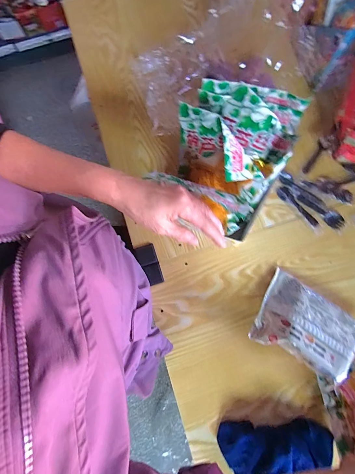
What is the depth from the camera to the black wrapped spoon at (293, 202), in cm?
53.8
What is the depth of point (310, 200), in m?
0.53
